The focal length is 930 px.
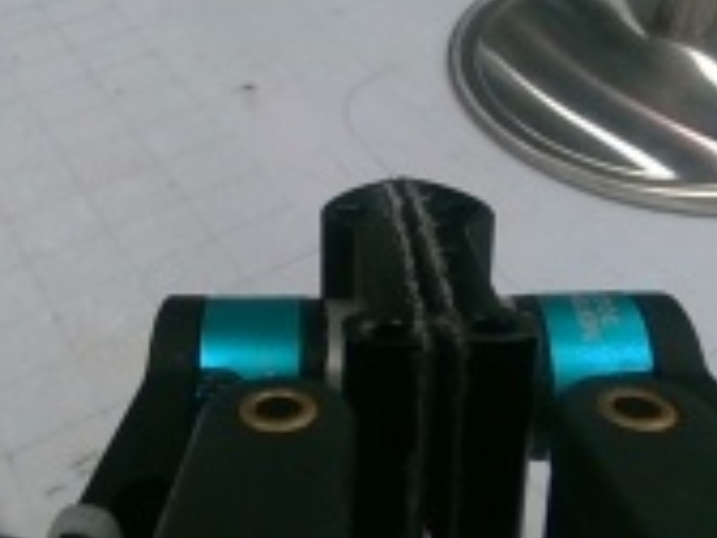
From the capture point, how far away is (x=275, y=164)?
27.6cm

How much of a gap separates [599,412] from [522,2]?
0.29 meters

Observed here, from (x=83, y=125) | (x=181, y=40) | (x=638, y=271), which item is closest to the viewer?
(x=638, y=271)

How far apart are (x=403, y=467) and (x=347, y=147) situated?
0.704 feet

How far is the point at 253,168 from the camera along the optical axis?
0.902 ft

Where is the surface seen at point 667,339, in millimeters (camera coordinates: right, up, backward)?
(24, -6, -76)

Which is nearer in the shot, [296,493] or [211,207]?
[296,493]

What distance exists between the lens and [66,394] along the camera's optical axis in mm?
216

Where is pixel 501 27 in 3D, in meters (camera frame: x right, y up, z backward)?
(0.049, 0.084, -0.320)

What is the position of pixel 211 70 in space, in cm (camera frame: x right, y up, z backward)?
(-5.1, 6.8, -31.3)

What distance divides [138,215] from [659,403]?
0.21 m

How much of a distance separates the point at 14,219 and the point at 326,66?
0.12 meters

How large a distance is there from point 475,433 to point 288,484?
1.9cm

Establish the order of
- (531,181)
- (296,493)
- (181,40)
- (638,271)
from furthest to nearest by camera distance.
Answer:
1. (181,40)
2. (531,181)
3. (638,271)
4. (296,493)

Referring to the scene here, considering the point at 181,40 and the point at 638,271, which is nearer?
the point at 638,271

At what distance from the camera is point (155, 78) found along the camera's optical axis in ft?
1.02

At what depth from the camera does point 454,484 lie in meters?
0.07

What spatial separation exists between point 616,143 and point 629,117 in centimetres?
1.3

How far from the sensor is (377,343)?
2.83 inches

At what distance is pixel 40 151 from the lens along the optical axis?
282mm

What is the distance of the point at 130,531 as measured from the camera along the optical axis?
0.229ft

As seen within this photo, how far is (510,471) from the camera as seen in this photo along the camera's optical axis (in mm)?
74

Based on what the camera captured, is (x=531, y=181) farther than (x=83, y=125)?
No
